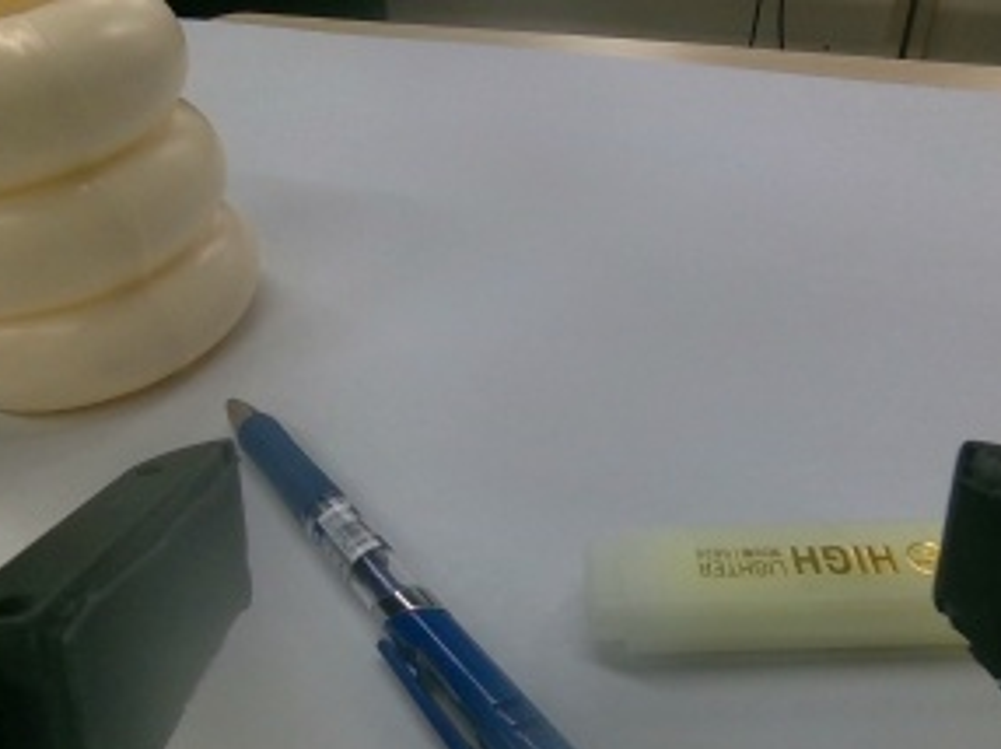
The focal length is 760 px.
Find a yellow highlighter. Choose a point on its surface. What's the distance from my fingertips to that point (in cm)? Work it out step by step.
Where the fingertips would meet: at (580, 463), depth ≈ 11.2 cm
Yellow highlighter: at (771, 589), depth ≈ 13.8 cm
Ahead = object depth - fingertip depth = 13.8 - 11.2 = 2.6 cm
Right of the fingertips ≈ 3.7 cm
Down from the fingertips ≈ 2.4 cm
Straight-line distance = sqrt(ahead^2 + right^2 + down^2) = sqrt(2.6^2 + 3.7^2 + 2.4^2) = 5.1 cm
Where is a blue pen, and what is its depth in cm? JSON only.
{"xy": [414, 624], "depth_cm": 14.3}
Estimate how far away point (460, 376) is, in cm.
21.4
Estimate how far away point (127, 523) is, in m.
0.066
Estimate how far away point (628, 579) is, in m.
0.143
